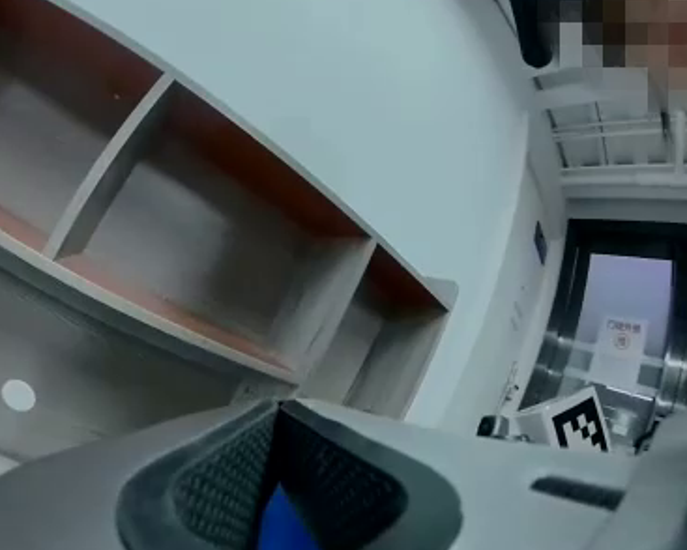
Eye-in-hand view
Query: Depth estimate for the spot at pixel (470, 418), please. (Unit: centimeters)
Result: 119.6cm
Query: Depth estimate for the spot at pixel (291, 73), please. (Unit: centimeters)
Result: 42.6cm
Query: Depth estimate for the spot at pixel (161, 390), please. (Unit: centimeters)
Result: 34.3cm
Query: Depth estimate for the spot at pixel (534, 324), please. (Unit: centimeters)
Result: 165.9cm
Query: Depth estimate for the spot at pixel (470, 345), please. (Unit: centimeters)
Result: 97.2cm
Query: Depth estimate for the spot at pixel (375, 380), please. (Unit: centimeters)
Result: 58.1cm
Query: what depth is the spot at pixel (279, 315) at
(Unit: centimeters)
Result: 44.3cm
Query: What is the true 3D distance from the spot at pixel (161, 390) to the spot at pixel (534, 324) (centimeters)?
Result: 196.3cm
